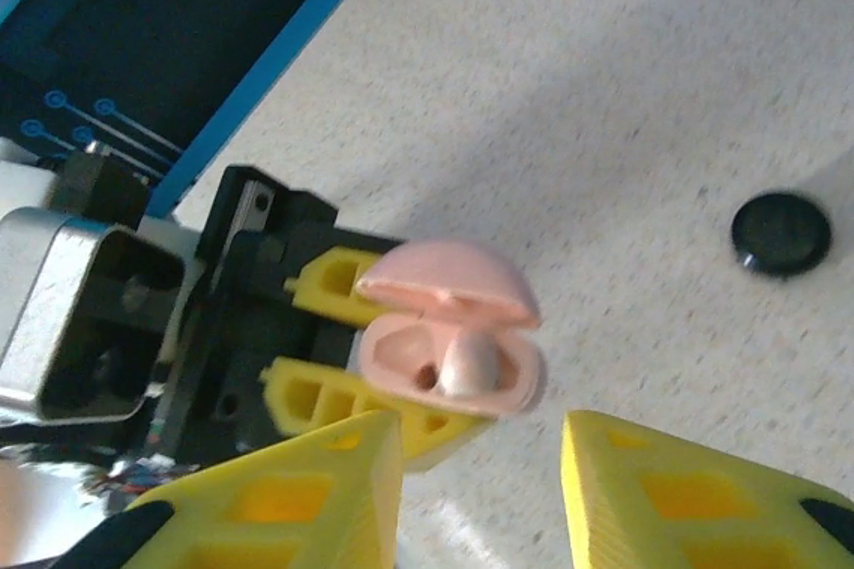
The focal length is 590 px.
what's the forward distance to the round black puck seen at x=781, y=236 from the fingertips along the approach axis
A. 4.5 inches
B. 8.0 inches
B.
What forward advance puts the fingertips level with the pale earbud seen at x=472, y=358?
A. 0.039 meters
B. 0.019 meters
A.
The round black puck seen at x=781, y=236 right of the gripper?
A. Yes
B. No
A.
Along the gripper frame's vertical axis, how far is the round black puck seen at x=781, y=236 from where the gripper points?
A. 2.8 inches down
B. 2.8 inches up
A.
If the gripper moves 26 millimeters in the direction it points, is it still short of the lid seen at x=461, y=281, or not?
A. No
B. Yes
B.
